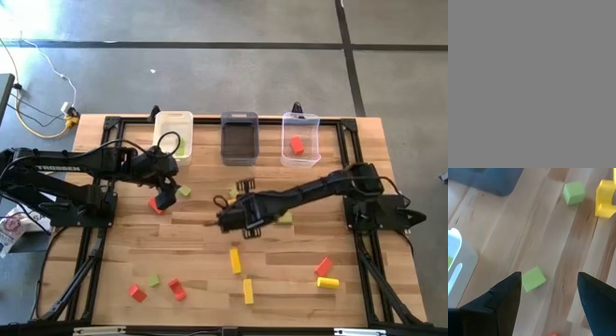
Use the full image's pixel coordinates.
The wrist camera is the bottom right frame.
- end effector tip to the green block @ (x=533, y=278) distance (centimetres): 14.1
